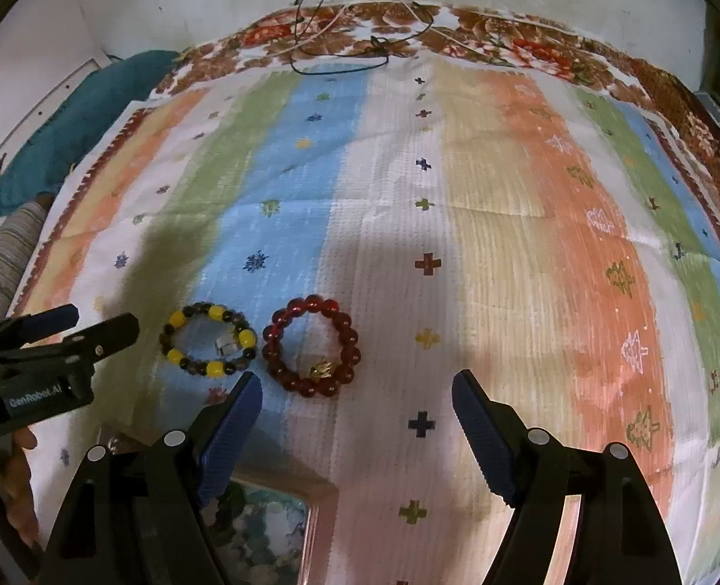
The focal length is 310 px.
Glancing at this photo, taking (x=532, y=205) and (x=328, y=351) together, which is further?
(x=532, y=205)

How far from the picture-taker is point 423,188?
0.861 feet

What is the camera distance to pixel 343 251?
240 mm

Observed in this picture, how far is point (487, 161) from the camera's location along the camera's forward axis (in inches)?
10.92

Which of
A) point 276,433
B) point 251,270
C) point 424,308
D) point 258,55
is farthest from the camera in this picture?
point 258,55

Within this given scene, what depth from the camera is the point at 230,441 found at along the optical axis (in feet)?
0.26

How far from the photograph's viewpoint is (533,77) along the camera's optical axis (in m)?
0.40

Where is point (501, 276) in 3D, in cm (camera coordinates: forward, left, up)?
(21.4, -10.7, 1.3)

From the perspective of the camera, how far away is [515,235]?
0.755 feet

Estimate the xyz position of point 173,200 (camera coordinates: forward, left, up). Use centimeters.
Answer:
(30.8, 22.6, 11.4)

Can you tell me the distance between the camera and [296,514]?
150mm

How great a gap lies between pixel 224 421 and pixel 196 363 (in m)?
0.15

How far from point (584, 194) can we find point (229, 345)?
37.1 cm

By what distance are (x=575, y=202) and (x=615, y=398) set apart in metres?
0.19

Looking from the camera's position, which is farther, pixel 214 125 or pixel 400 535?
pixel 214 125

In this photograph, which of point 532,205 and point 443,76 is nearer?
point 532,205

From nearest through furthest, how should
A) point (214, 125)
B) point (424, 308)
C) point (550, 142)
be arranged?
point (424, 308), point (550, 142), point (214, 125)

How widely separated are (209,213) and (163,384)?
0.588ft

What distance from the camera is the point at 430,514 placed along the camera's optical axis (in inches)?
5.57

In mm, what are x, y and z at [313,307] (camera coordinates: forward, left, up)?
(216, 33, -11)

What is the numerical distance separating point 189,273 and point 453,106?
374 mm

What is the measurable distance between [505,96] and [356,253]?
14.73 inches

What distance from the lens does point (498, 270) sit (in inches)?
8.50
